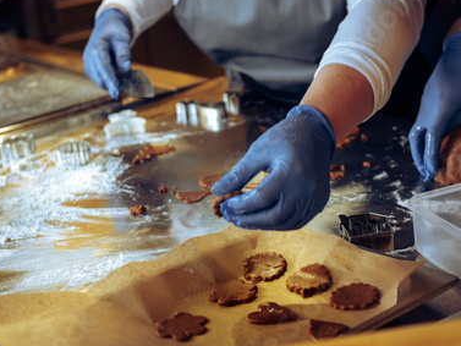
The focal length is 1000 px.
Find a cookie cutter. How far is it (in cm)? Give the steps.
Pixel: (202, 114)
Edge pixels: (175, 109), (226, 119)
Size in the image = sqrt((226 - 175)^2 + (119 - 109)^2) = 52 px
Actual size ≈ 7.7 cm
Depth = focal length * actual size / size in the image = 1000 * 7.7 / 52 = 148.1 cm
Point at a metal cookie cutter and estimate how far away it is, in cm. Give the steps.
Pixel: (368, 231)
Edge pixels: (340, 221), (393, 240)
Size in the image = sqrt((393 - 340)^2 + (240 - 221)^2) = 56 px
Actual size ≈ 6.2 cm
Depth = focal length * actual size / size in the image = 1000 * 6.2 / 56 = 110.7 cm
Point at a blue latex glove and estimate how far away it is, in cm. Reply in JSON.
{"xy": [454, 97], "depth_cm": 121.2}
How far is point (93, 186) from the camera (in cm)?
129.8
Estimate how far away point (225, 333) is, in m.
0.996
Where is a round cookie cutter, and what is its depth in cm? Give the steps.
Pixel: (73, 153)
Edge pixels: (56, 157), (91, 150)
Size in the image = sqrt((91 - 56)^2 + (157 - 150)^2) = 36 px
Actual size ≈ 4.7 cm
Depth = focal length * actual size / size in the image = 1000 * 4.7 / 36 = 130.6 cm
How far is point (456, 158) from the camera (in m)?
1.200
